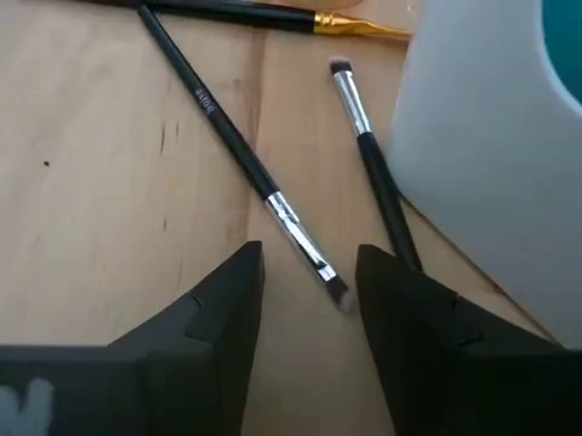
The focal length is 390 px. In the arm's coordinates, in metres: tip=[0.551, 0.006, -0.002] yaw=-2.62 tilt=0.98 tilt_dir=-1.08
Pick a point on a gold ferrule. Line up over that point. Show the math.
Gold ferrule: at (334, 23)
Going straight down, the gripper lands at: (316, 285)
Gap right in the picture ≈ 0.010 m
Gap up in the picture ≈ 0.105 m
Picture right, in the arm's axes = (cos(yaw), sin(yaw)) = (cos(-2.62), sin(-2.62)) = (-0.867, -0.498)
Picture up, in the arm's axes = (-sin(yaw), cos(yaw)) = (0.498, -0.867)
Move = gap right · picture right + gap up · picture up = 0.010 · (-0.867, -0.498) + 0.105 · (0.498, -0.867) = (0.044, -0.096) m
Target = tip + move = (0.551, 0.006) + (0.044, -0.096) = (0.595, -0.090) m
Length of the move = √(0.044² + (-0.096)²) = 0.106 m
Lined up already (within 0.02 m)? 0.106 ≥ 0.02, so no
